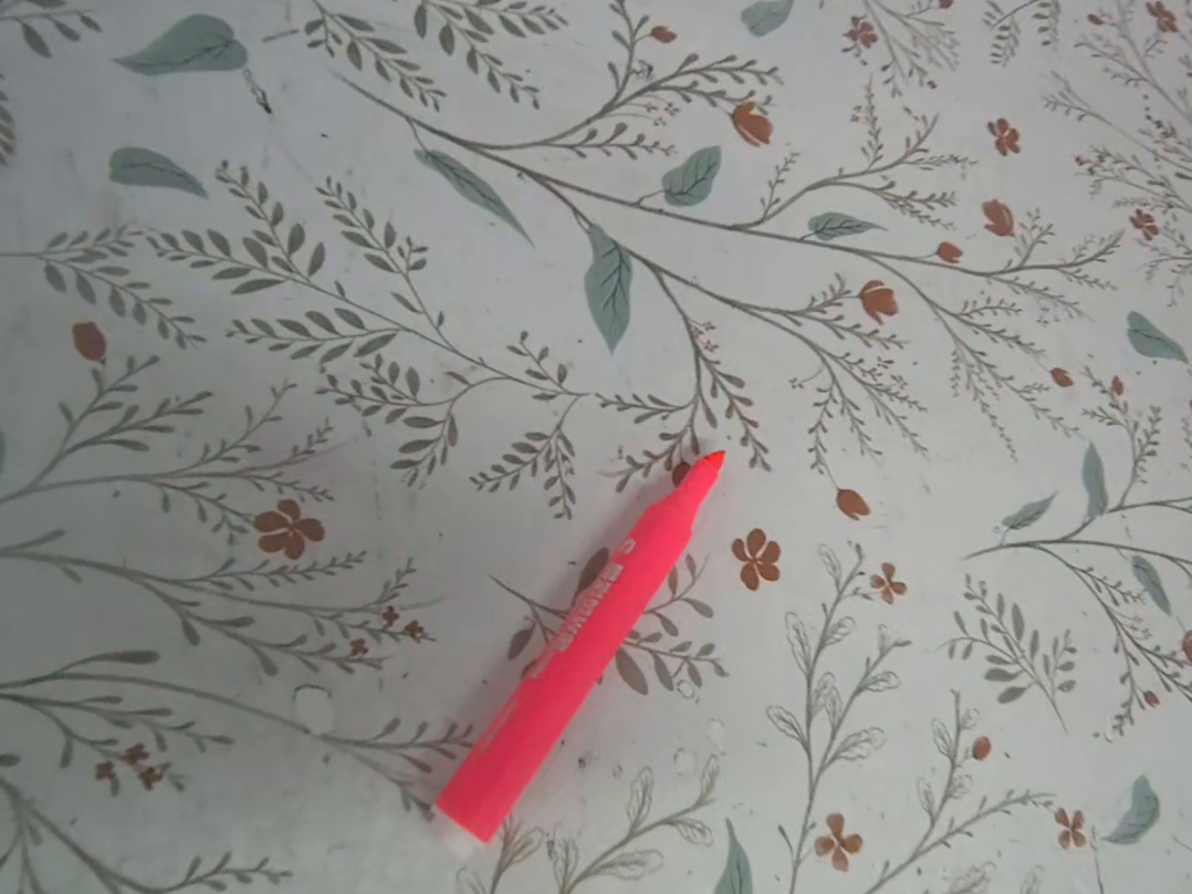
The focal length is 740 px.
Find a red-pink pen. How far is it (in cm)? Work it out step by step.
Pixel: (525, 731)
Opposite edges: (459, 827), (717, 452)
Apparent span = sqrt((717 - 459)**2 + (827 - 452)**2) = 455 px
Physical span ~ 11.7 cm
Distance = focal length * physical span / apparent span = 740 * 11.7 / 455 = 19.0 cm
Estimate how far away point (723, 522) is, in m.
0.225
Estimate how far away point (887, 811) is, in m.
0.219
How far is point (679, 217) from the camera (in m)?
0.247
